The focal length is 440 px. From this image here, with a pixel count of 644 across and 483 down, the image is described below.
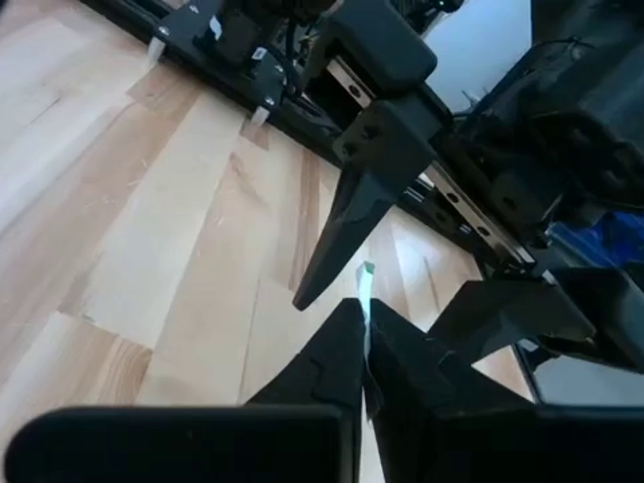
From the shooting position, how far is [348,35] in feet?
0.503

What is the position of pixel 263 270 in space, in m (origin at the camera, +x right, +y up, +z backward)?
(-0.038, -0.019, -0.279)

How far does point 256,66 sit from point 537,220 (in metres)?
0.345

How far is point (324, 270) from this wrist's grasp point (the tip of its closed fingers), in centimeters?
5.9

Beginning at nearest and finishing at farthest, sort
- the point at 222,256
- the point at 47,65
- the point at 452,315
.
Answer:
the point at 452,315 < the point at 222,256 < the point at 47,65

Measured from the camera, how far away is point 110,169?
25.7cm

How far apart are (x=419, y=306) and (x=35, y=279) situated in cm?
28.1

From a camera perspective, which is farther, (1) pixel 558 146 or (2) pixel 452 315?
(2) pixel 452 315

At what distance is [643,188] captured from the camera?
0.131m

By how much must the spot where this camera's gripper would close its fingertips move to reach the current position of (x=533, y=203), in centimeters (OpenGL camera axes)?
(7.2, 3.5, -5.9)

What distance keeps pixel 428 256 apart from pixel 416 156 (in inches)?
12.11

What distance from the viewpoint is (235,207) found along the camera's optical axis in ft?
1.009

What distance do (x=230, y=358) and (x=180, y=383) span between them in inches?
1.20

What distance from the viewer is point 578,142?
142 millimetres

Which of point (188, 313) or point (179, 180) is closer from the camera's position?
point (188, 313)

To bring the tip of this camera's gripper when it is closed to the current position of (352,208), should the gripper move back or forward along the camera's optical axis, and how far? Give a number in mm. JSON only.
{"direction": "forward", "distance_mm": 57}

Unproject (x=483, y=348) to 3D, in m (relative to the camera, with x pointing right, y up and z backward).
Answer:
(0.066, -0.044, -0.176)

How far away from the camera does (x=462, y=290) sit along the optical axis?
206 mm

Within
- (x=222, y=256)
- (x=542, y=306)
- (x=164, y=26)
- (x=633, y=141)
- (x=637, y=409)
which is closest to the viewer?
(x=637, y=409)

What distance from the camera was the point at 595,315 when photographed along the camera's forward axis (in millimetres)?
172

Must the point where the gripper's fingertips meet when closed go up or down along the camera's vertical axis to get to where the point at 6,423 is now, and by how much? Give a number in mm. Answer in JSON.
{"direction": "down", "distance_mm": 41}

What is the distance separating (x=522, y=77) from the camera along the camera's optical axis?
175 mm

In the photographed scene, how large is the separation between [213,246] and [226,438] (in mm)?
239

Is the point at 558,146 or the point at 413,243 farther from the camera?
the point at 413,243

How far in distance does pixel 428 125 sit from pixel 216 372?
5.75 inches

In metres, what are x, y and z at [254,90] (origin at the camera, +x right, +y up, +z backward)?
(-0.064, 0.143, -0.413)

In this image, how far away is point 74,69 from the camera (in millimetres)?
304
